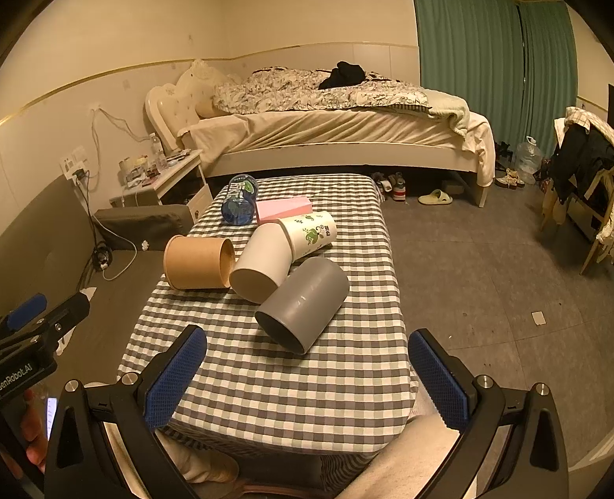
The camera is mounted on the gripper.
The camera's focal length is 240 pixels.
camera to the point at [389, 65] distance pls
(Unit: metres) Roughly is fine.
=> 1.95
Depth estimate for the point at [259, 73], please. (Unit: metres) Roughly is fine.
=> 1.69
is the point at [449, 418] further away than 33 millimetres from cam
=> Yes.
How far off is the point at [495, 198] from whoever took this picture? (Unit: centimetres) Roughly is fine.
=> 141
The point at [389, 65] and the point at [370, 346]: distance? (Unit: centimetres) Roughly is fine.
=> 283
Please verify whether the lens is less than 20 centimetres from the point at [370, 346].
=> No.
